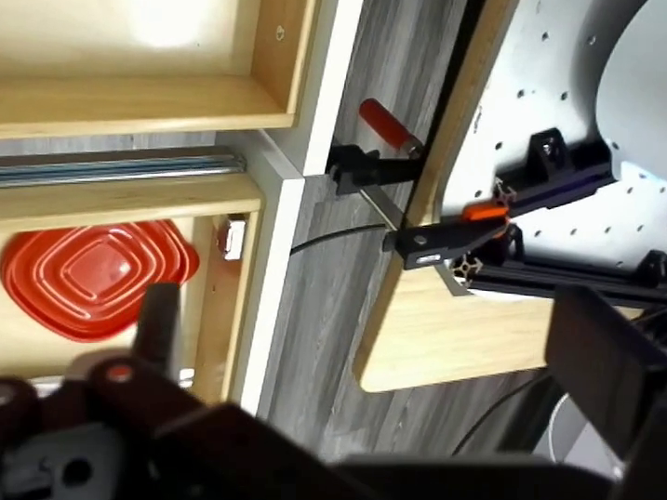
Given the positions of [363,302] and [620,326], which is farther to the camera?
[363,302]

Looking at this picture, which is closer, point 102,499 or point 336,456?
point 102,499

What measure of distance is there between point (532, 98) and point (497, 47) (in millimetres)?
56

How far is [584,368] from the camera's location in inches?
6.06

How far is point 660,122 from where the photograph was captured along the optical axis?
457 mm

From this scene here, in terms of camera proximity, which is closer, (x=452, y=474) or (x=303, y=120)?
(x=452, y=474)

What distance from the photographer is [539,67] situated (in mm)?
483

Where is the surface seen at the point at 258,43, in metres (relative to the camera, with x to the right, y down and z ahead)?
(-0.063, -0.172, 0.563)

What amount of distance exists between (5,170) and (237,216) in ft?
0.642

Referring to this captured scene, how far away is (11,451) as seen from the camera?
0.091m

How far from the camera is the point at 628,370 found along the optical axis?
138 millimetres

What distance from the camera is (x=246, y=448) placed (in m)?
0.089

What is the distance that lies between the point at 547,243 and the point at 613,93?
0.537ft

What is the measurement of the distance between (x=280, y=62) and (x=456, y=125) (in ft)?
0.477

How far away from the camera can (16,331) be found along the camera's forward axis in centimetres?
62.4

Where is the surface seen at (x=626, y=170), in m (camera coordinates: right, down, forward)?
(0.214, -0.059, 0.541)

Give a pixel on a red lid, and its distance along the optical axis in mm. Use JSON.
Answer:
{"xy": [96, 277], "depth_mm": 623}

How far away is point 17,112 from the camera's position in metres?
0.450
